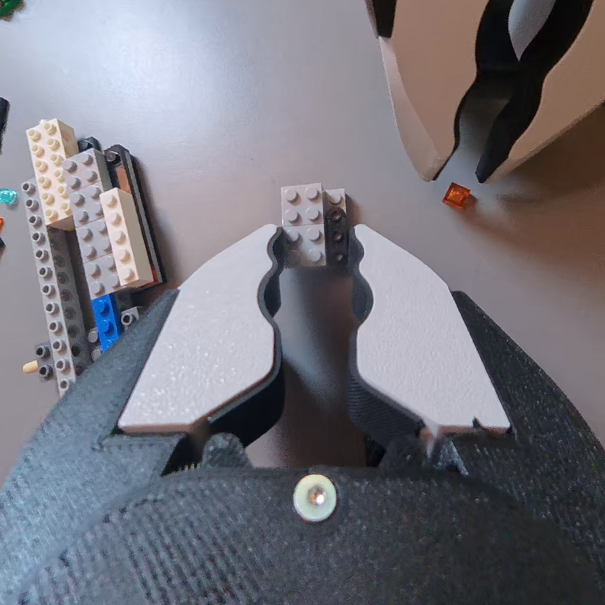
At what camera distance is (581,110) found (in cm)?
9.0

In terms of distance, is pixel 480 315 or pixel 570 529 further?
pixel 480 315

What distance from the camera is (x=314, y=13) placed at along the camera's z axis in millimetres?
149

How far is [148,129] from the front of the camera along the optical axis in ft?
0.539

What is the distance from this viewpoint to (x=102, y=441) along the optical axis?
66mm

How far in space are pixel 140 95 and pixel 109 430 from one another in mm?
164

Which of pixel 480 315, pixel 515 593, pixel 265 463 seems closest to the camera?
pixel 515 593

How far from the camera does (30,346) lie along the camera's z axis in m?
0.173

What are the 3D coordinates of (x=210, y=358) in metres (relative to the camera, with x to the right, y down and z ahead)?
(-0.019, 0.011, 0.078)

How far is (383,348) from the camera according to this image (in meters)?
0.079

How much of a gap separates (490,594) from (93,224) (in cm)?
16.5

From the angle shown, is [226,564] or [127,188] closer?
[226,564]

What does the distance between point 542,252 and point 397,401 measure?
0.339 ft

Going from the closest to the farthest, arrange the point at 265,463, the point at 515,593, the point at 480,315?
the point at 515,593, the point at 480,315, the point at 265,463

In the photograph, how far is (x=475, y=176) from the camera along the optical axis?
136mm

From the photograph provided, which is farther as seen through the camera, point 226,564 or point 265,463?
point 265,463

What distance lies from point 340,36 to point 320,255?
0.105m

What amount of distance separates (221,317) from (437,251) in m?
0.093

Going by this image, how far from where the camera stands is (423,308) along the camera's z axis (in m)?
0.089

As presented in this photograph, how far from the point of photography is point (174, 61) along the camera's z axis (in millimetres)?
162

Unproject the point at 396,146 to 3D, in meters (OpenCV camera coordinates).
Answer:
(0.040, -0.067, 0.142)

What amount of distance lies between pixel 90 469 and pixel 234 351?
0.030 m

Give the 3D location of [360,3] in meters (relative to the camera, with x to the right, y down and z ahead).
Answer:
(0.026, -0.137, 0.145)
